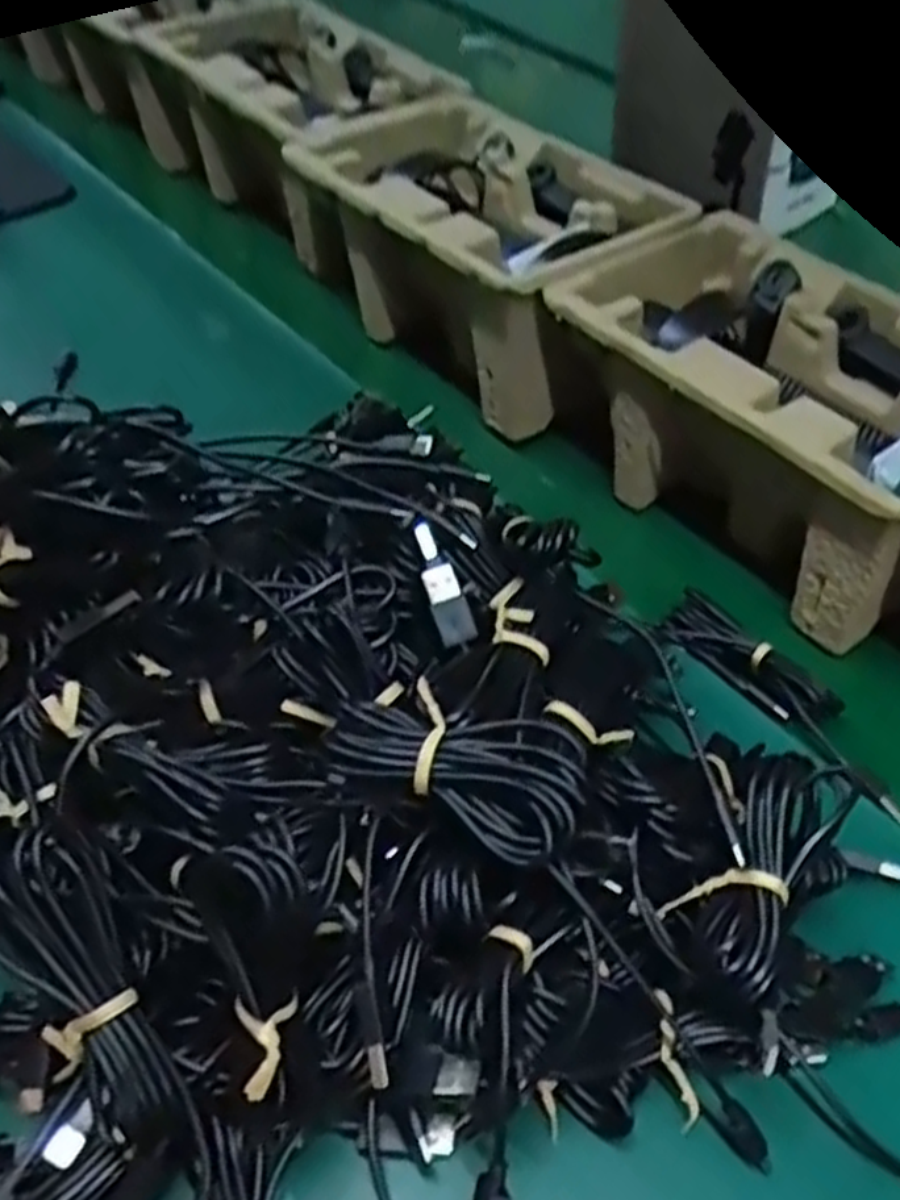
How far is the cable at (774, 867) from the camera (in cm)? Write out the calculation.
Edges: (790, 752), (715, 987)
True span ≈ 8.2 cm
Span in pixels = √((790 - 715)² + (987 - 752)²) = 247 px
Focal length ≈ 1010 px
Depth = focal length × true span / span in pixels = 1010 × 8.2 / 247 = 33.5 cm
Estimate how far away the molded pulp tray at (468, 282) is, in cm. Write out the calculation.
Edges: (289, 164), (579, 351)
True span ≈ 21.4 cm
Span in pixels = √((579 - 289)² + (351 - 164)²) = 345 px
Depth = focal length × true span / span in pixels = 1010 × 21.4 / 345 = 62.6 cm
